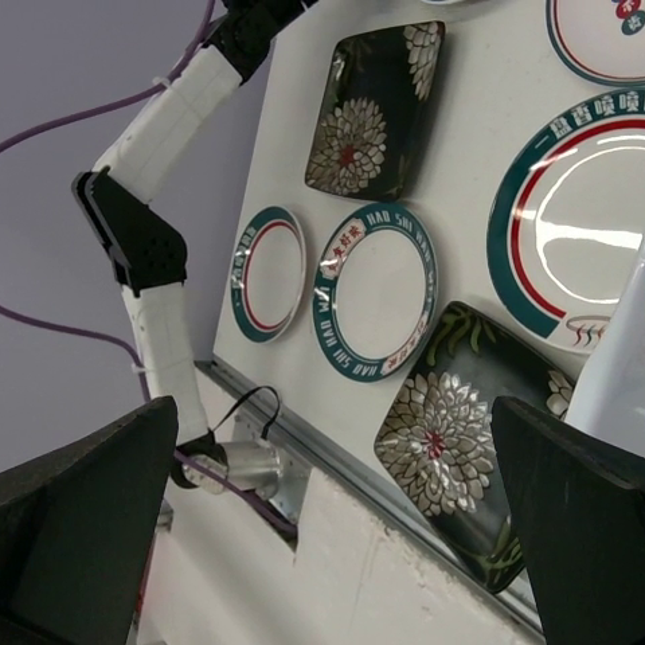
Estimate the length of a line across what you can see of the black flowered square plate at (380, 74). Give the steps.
True span ≈ 19.4 cm
Edge pixels: (352, 197), (393, 27)
Span in pixels = sqrt((393 - 352)^2 + (197 - 27)^2) = 175 px
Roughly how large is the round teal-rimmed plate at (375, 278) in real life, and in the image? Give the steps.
True span ≈ 19.6 cm
Edge pixels: (368, 380), (381, 204)
Span in pixels = sqrt((381 - 368)^2 + (380 - 204)^2) = 176 px
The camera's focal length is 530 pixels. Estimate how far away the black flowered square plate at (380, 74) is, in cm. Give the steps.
Distance from the camera = focal length * true span / span in pixels = 530 * 19.4 / 175 = 58.8 cm
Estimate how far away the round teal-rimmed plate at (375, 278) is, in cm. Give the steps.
Distance from the camera = focal length * true span / span in pixels = 530 * 19.6 / 176 = 59.0 cm
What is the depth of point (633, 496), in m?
0.078
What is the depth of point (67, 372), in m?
0.836
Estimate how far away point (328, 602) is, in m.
0.626
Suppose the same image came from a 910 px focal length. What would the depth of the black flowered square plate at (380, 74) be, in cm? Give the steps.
Distance from the camera = focal length * true span / span in pixels = 910 * 19.4 / 175 = 100.9 cm
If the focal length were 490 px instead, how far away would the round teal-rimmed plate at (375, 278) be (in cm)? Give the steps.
Distance from the camera = focal length * true span / span in pixels = 490 * 19.6 / 176 = 54.6 cm
